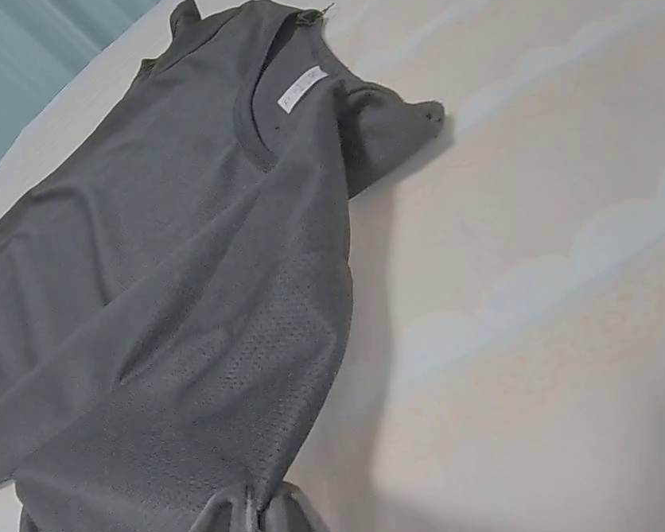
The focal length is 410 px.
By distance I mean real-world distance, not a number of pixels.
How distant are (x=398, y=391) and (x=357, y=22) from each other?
23.7cm

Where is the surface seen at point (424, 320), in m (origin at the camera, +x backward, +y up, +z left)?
(-0.118, -0.015, -0.026)

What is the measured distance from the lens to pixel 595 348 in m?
0.092

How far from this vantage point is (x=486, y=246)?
0.397 ft

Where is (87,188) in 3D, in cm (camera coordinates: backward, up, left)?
(-30.6, 6.7, 20.4)

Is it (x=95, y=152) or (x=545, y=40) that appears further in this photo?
(x=95, y=152)

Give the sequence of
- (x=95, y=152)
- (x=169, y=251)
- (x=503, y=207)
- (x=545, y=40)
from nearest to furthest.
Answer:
(x=503, y=207), (x=545, y=40), (x=169, y=251), (x=95, y=152)

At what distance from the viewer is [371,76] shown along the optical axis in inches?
8.04

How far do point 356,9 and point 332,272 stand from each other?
22.8 centimetres

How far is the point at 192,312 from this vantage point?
15.7cm

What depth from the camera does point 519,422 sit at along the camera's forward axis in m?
0.091

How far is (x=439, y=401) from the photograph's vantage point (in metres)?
0.103

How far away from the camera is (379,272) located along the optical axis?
5.31 inches

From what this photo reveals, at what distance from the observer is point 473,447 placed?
0.093 m

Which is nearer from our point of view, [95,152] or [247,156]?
[247,156]

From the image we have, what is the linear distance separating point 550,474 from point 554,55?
148 millimetres

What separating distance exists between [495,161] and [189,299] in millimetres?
126

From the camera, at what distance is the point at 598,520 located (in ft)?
0.238

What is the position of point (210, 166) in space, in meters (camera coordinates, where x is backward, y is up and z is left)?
(-0.221, 0.056, 0.067)

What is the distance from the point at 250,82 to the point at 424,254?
0.648ft

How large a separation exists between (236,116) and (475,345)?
0.198 m

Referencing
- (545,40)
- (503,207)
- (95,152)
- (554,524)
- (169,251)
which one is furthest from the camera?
(95,152)

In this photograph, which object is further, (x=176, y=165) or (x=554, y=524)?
(x=176, y=165)
